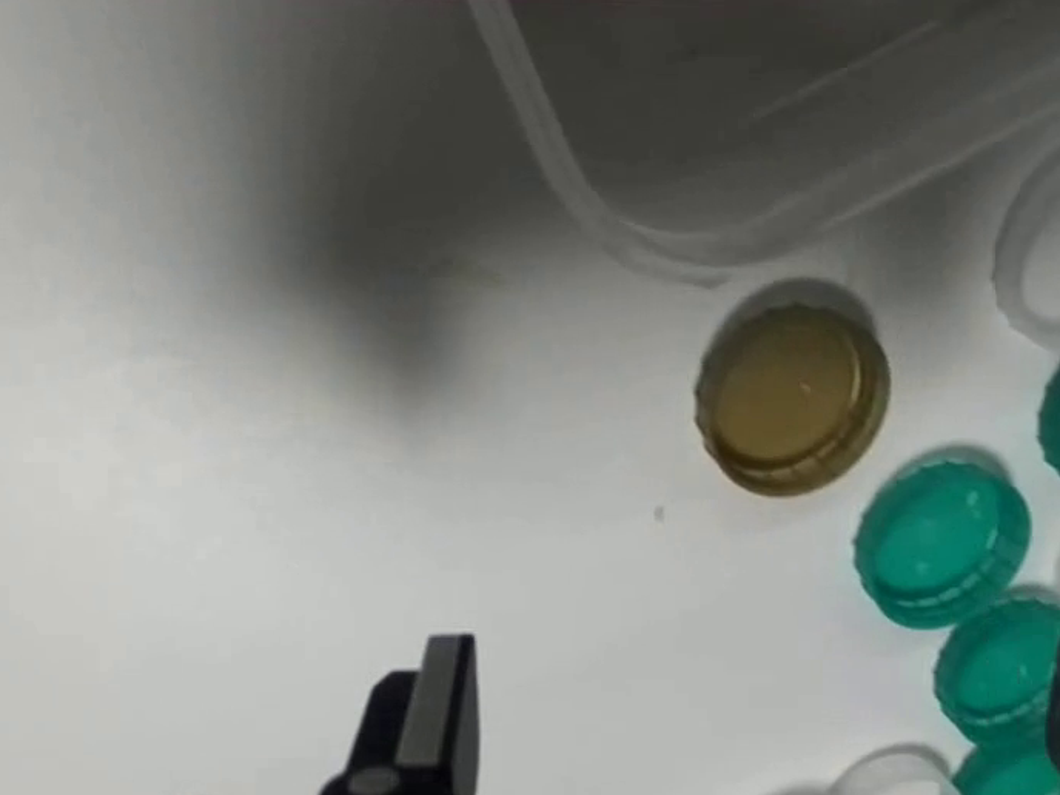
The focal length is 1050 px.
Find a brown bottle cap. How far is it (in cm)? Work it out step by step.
Pixel: (792, 398)
Endpoints: (717, 466), (865, 319)
Span in pixels = √((865 - 717)² + (466 - 319)²) = 209 px
True span ≈ 4.3 cm
Depth = focal length · true span / span in pixels = 1050 · 4.3 / 209 = 21.6 cm
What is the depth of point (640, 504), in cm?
22.8
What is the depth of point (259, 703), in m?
0.228
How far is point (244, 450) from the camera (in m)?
0.202
